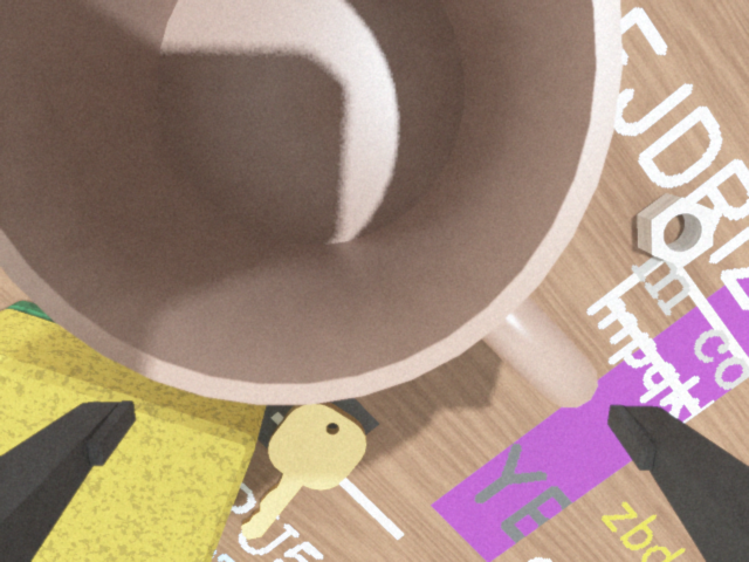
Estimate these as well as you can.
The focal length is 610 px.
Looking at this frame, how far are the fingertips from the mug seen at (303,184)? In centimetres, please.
6.6
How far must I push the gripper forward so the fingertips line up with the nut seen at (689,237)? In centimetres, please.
5.9
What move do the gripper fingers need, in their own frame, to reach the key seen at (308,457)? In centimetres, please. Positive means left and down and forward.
(1.9, 4.6, 5.3)
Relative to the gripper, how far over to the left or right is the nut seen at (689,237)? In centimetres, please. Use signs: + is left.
-8.5
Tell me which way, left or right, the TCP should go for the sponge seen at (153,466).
left
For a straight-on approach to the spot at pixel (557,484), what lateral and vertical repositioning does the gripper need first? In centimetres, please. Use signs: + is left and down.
(-5.7, 6.0)
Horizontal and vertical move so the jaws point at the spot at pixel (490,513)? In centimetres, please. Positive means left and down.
(-3.7, 7.0)
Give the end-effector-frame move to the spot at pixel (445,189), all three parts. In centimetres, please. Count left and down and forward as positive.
(-1.7, -3.5, 4.1)
